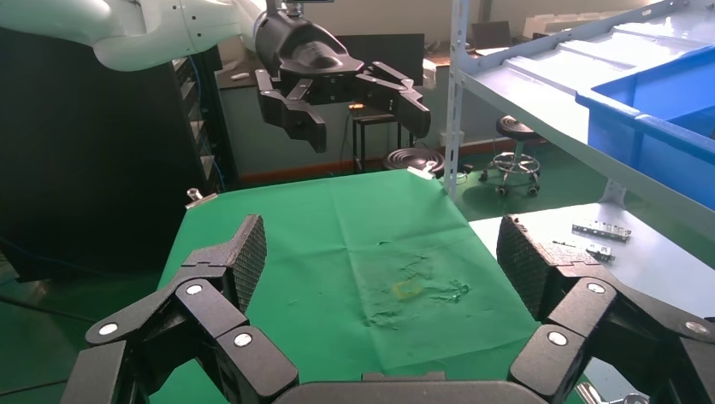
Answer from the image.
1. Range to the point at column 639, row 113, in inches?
13 inches
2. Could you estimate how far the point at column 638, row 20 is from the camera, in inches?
26 inches
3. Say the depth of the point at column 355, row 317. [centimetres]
59 centimetres
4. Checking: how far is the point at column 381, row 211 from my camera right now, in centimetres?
83 centimetres
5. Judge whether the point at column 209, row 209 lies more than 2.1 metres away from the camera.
no
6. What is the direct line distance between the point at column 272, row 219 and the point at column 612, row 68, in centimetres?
67 centimetres
